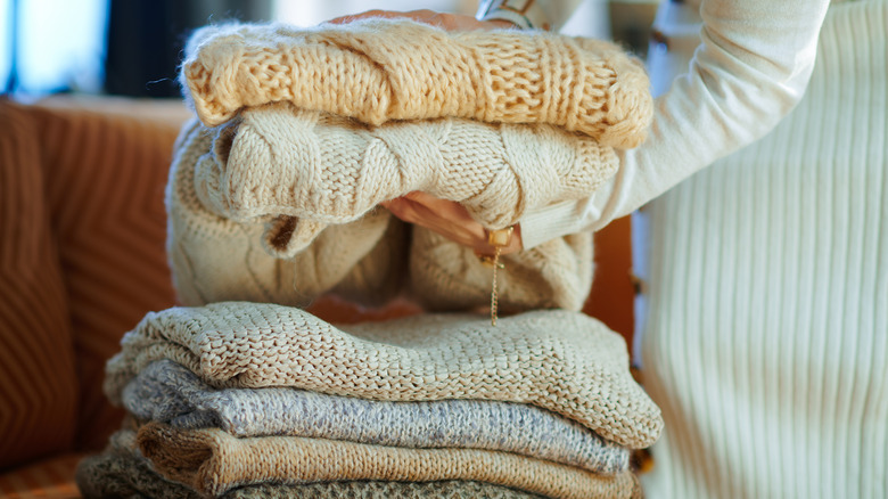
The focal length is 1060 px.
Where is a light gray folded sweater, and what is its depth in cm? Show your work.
Location: (369, 418)
Endpoints: (123, 394), (629, 452)
Size in the image = √((629 − 123)² + (452 − 394)²) = 509 px
Real size ≈ 36.2 cm
Distance = focal length × real size / size in the image = 1060 × 36.2 / 509 = 75.4 cm
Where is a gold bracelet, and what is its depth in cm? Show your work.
Location: (494, 262)
Endpoints: (491, 324), (499, 229)
Size in the image = √((499 − 491)² + (324 − 229)²) = 95 px
Real size ≈ 7.5 cm
Distance = focal length × real size / size in the image = 1060 × 7.5 / 95 = 83.7 cm
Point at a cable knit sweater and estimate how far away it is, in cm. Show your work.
Location: (420, 78)
Endpoints: (185, 60), (649, 95)
Size in the image = √((649 − 185)² + (95 − 60)²) = 465 px
Real size ≈ 32.0 cm
Distance = focal length × real size / size in the image = 1060 × 32.0 / 465 = 72.9 cm
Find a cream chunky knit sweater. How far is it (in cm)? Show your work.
Location: (389, 160)
Endpoints: (171, 183), (646, 129)
Size in the image = √((646 − 171)² + (183 − 129)²) = 478 px
Real size ≈ 33.6 cm
Distance = focal length × real size / size in the image = 1060 × 33.6 / 478 = 74.5 cm
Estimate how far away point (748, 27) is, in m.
0.763
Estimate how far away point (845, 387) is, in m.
0.875
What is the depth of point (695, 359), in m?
0.927
